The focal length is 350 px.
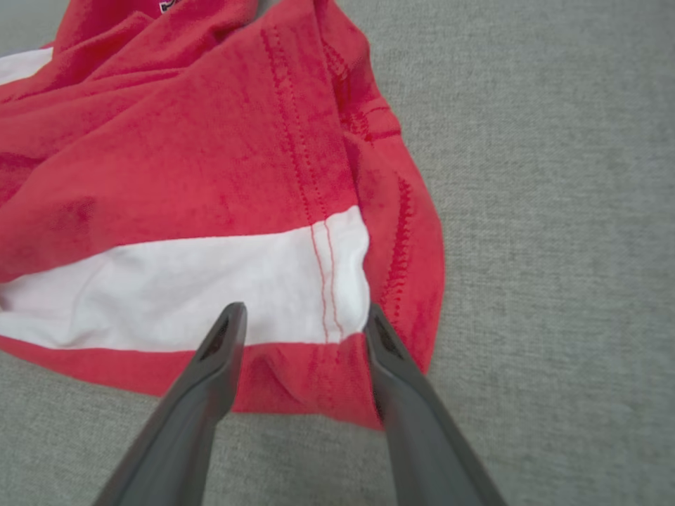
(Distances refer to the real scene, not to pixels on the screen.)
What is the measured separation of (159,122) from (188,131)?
0.48 inches

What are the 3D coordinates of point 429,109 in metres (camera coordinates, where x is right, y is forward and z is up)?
(0.034, 0.138, 0.054)

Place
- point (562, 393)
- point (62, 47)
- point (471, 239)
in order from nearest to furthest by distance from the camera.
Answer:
point (562, 393) → point (471, 239) → point (62, 47)

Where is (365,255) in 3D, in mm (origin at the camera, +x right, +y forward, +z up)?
(9, 112, -1)

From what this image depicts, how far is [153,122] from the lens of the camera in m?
0.127

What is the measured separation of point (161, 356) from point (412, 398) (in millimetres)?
86

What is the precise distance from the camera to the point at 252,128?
124 millimetres

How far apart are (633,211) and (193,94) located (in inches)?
5.89

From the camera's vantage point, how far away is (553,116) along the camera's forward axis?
0.430ft

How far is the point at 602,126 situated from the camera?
0.417 ft

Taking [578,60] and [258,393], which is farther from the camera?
[578,60]

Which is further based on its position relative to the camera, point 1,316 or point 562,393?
point 1,316

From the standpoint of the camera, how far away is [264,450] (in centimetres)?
9.3

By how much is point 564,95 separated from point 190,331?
155mm

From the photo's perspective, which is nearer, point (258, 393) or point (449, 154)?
point (258, 393)

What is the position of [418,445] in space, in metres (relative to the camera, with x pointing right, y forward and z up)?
(0.015, 0.064, -0.036)

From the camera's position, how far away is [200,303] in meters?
0.113

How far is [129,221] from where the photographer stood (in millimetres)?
117

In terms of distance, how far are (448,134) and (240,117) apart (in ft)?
0.246

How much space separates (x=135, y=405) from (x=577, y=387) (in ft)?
0.451

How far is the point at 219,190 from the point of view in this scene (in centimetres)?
12.4

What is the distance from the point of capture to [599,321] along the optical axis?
99mm

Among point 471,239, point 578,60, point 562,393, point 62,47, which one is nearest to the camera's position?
point 562,393
